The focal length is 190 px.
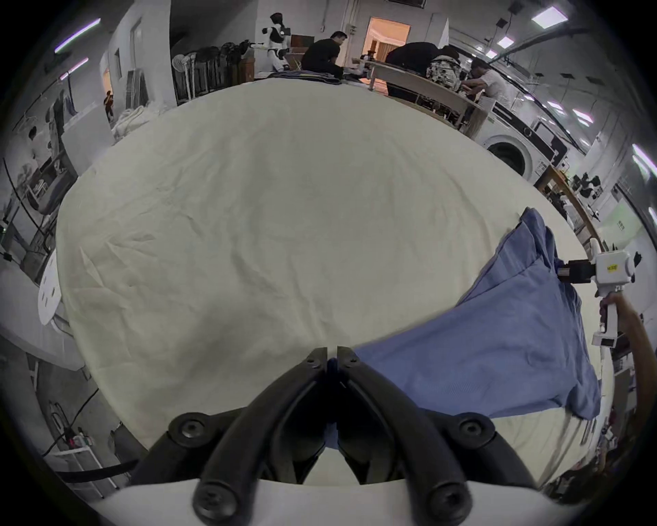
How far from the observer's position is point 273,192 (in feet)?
0.624

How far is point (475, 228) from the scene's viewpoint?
0.751ft

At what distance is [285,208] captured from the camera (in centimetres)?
18.2

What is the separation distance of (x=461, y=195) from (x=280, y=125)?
330mm

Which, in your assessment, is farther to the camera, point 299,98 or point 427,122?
point 427,122

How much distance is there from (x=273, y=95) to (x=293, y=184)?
1.395 ft

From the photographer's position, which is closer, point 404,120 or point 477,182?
point 477,182

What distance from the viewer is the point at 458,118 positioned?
1.013 meters

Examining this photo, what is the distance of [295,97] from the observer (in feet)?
1.256

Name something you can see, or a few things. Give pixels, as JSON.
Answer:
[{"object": "shirt", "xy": [498, 338]}]

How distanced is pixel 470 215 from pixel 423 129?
0.367 m

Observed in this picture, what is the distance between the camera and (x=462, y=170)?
0.329 metres

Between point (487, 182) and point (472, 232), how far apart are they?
263mm

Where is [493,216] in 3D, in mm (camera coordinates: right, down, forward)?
(299, -86, 264)

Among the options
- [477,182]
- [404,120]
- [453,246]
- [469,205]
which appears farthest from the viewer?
[404,120]

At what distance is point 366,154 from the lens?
0.260 m

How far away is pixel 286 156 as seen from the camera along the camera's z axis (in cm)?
22.5

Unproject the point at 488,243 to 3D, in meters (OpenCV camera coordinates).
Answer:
(0.232, -0.029, 0.221)
